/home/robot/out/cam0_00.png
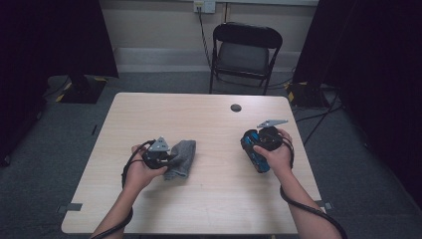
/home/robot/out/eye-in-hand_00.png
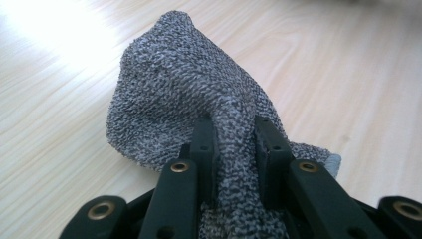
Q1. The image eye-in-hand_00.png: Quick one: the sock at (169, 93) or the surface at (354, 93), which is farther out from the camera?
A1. The surface at (354, 93)

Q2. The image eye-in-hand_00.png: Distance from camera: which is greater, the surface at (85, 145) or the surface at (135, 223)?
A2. The surface at (85, 145)

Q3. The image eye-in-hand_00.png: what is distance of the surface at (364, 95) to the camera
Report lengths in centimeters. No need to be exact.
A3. 20cm

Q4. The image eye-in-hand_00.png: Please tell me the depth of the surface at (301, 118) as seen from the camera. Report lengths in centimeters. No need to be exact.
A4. 18cm

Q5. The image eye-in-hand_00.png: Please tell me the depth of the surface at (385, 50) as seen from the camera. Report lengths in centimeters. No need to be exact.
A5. 23cm

